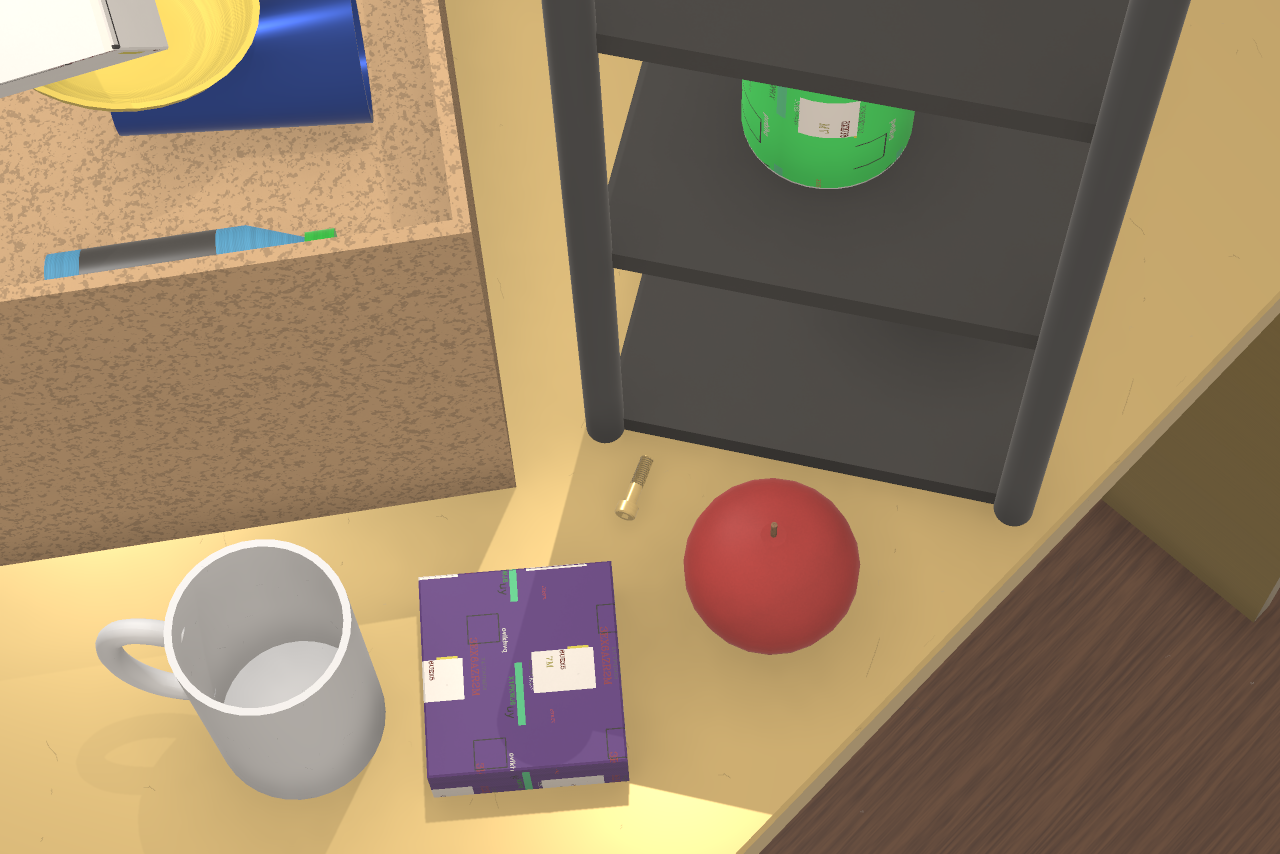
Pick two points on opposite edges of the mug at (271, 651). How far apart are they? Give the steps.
Physical span ≈ 7.6 cm
Endpoints: (207, 729), (335, 575)
Span in the image = √((335 − 207)² + (729 − 575)²) = 200 px
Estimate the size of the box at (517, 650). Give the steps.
Physical span ≈ 9.0 cm
Endpoints: (511, 569), (529, 789)
Span in the image = √((529 − 511)² + (789 − 569)²) = 221 px
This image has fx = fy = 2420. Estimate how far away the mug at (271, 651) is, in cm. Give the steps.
Distance = focal length × physical span / span in the image = 2420 × 7.6 / 200 = 92.0 cm
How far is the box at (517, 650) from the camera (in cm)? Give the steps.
Distance = focal length × physical span / span in the image = 2420 × 9.0 / 221 = 98.6 cm
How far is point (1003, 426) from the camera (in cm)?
103.7
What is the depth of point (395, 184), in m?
1.106
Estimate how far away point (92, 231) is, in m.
1.099
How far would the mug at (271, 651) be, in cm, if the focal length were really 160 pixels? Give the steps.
Distance = focal length × physical span / span in the image = 160 × 7.6 / 200 = 6.1 cm
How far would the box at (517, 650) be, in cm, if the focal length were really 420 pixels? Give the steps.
Distance = focal length × physical span / span in the image = 420 × 9.0 / 221 = 17.1 cm
